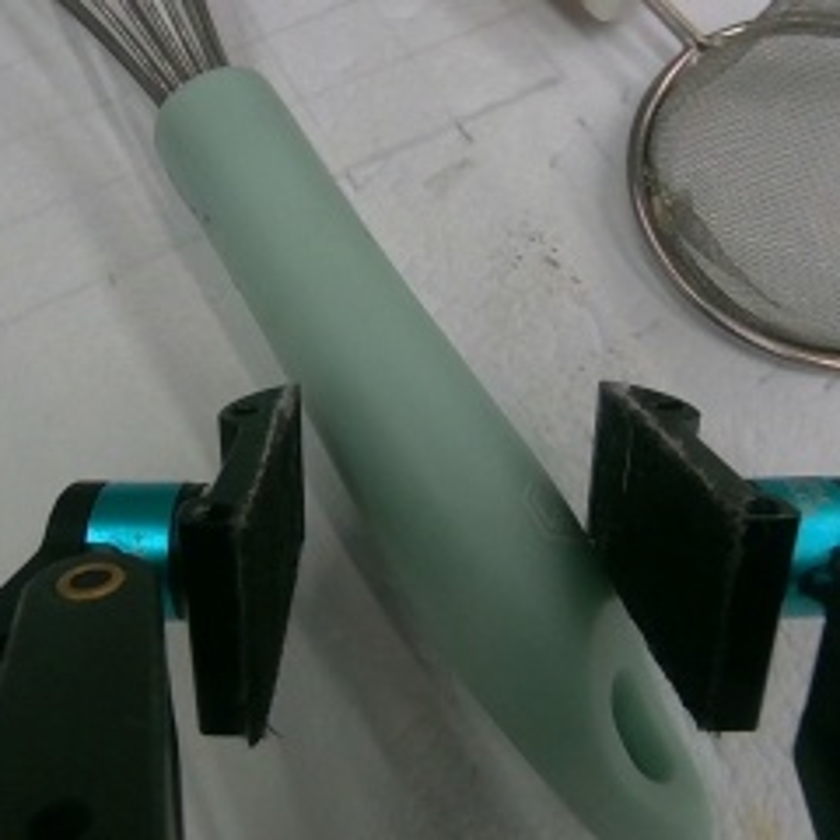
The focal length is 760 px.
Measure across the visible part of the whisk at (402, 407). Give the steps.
Actual size ~ 2.1 cm
Opposite edges: (328, 450), (468, 370)
Size in pixels = sqrt((468 - 328)**2 + (450 - 370)**2) = 161 px
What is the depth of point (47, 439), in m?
0.13
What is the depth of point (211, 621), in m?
0.07
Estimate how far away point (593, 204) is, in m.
0.14
